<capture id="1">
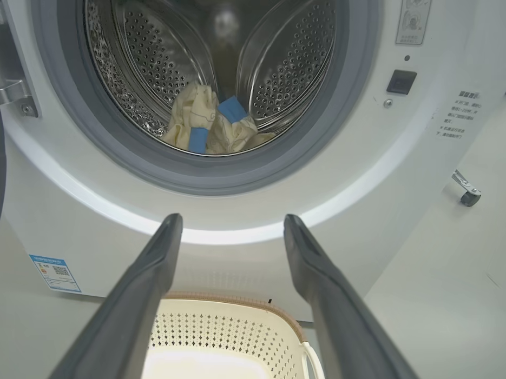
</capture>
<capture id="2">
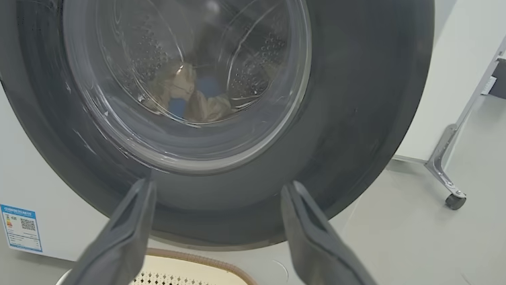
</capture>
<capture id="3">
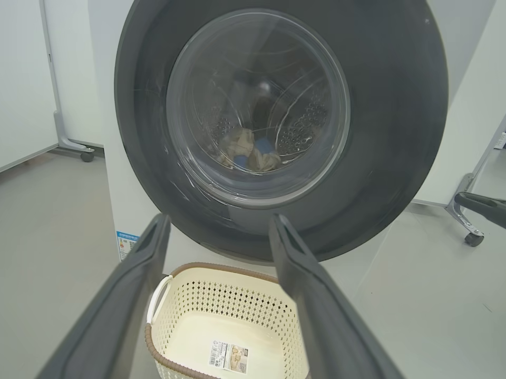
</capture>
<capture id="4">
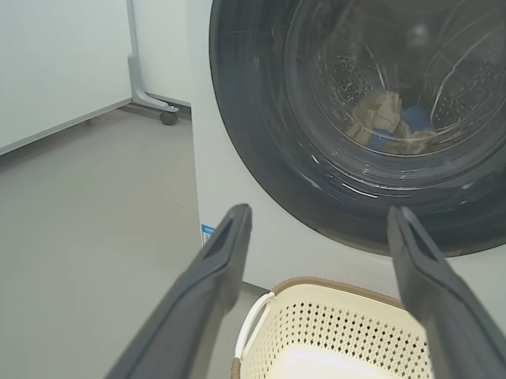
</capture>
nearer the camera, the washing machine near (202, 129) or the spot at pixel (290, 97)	The spot at pixel (290, 97).
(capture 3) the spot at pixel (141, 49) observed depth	38.5 centimeters.
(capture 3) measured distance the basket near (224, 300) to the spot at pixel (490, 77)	116.1 centimeters.
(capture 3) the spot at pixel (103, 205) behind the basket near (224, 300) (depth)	31.8 centimeters.
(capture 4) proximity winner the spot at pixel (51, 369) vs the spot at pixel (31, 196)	The spot at pixel (51, 369).
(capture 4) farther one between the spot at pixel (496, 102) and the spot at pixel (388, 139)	The spot at pixel (388, 139).
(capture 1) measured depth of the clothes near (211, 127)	42.9 centimeters.
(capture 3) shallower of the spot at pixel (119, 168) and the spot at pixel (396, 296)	The spot at pixel (119, 168).
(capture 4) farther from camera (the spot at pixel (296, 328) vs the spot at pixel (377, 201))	The spot at pixel (296, 328).
